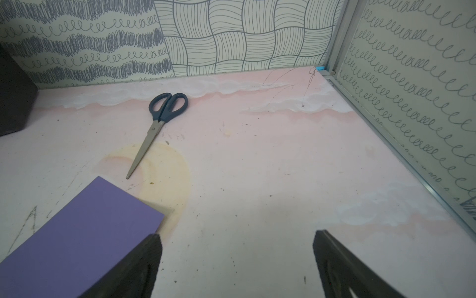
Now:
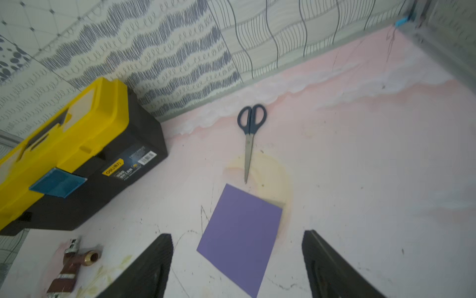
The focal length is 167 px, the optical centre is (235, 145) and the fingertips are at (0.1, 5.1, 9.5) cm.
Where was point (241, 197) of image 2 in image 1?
[111, 197]
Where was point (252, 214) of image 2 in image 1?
[117, 222]
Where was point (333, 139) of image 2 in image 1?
[251, 141]
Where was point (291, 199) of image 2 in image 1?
[184, 205]
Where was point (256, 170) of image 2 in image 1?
[151, 163]
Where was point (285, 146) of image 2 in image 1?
[197, 141]
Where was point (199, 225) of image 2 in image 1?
[12, 238]
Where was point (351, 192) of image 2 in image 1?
[258, 200]
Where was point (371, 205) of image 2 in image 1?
[277, 216]
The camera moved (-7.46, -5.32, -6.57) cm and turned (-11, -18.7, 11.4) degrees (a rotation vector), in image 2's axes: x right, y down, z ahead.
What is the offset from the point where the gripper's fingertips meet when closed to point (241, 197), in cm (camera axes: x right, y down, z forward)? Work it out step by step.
Same point in image 1: (111, 197)
Lens distortion: small
Corrected for the turn = (111, 197) rotated by (11, 18.7, -11.4) degrees = (191, 172)
Disparity in x = 191 - 241 = -50 px
Pixels from centre = 191 - 235 = -44 px
Depth = (focal length × move right - pixels from centre × move ahead) / disparity = (167 × (-7.46) - (-44) × (-6.57)) / (-50) = (-1245.82 - 289.08) / (-50) = -1534.9 / (-50) = 30.7 cm
Right of the camera ≈ 1.0 cm
Down from the camera ≈ 9.0 cm
From the fingertips = (right, down, depth) - fingertips = (1.0, 9.0, 30.7) - (0.1, 5.1, 9.5) = (0.9, 3.9, 21.2) cm
Is that point where the fingertips would close? no
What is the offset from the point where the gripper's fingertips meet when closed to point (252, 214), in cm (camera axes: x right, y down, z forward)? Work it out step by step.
Same point in image 1: (117, 222)
Lens distortion: small
Corrected for the turn = (117, 222) rotated by (11, 18.7, -11.4) degrees = (201, 191)
Disparity in x = 201 - 252 = -51 px
Pixels from centre = 201 - 235 = -34 px
Depth = (focal length × move right - pixels from centre × move ahead) / disparity = (167 × (-7.46) - (-34) × (-6.57)) / (-51) = (-1245.82 - 223.38) / (-51) = -1469.2 / (-51) = 28.8 cm
Right of the camera ≈ 2.8 cm
Down from the camera ≈ 11.1 cm
From the fingertips = (right, down, depth) - fingertips = (2.8, 11.1, 28.8) - (0.1, 5.1, 9.5) = (2.7, 6.0, 19.3) cm
Is that point where the fingertips would close? no
